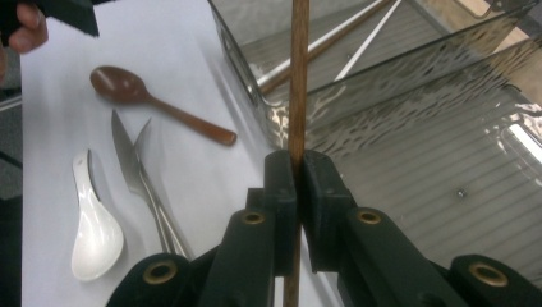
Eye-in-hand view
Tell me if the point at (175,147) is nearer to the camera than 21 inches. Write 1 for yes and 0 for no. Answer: 1
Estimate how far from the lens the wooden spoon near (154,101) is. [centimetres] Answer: 29.4 centimetres
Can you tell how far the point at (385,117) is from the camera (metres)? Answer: 0.233 metres
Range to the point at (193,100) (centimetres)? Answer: 30.3 centimetres
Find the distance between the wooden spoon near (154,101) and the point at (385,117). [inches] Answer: 9.1 inches
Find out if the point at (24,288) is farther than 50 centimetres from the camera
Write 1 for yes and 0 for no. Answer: 0
